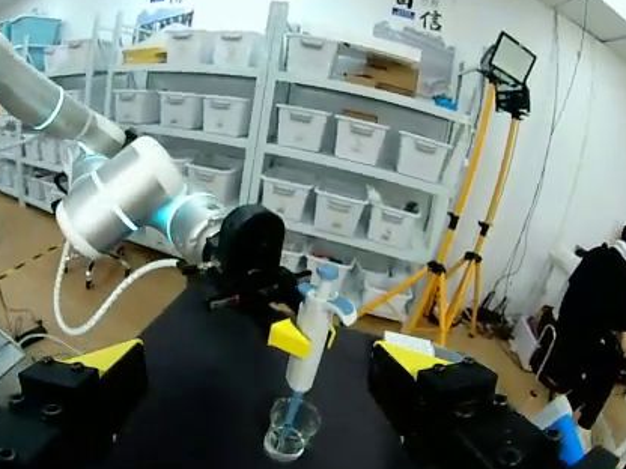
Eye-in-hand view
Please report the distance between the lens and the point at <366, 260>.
It's about 84 in away.
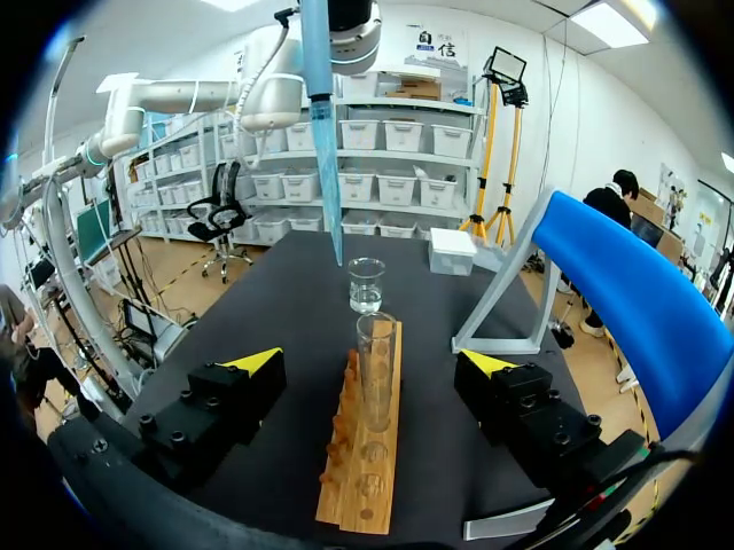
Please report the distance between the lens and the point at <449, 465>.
It's about 8 in away.
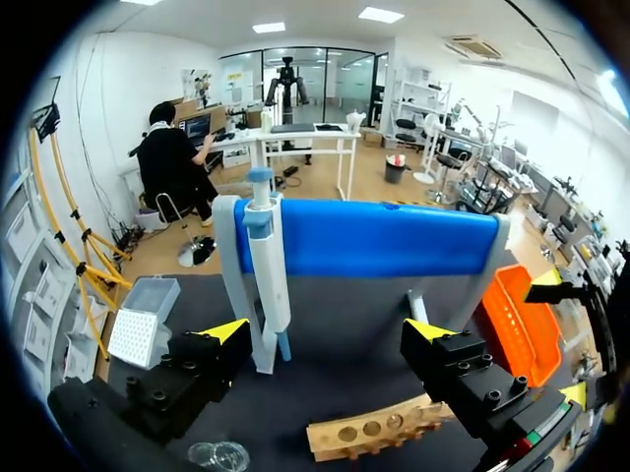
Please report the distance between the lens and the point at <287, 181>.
It's about 94 in away.
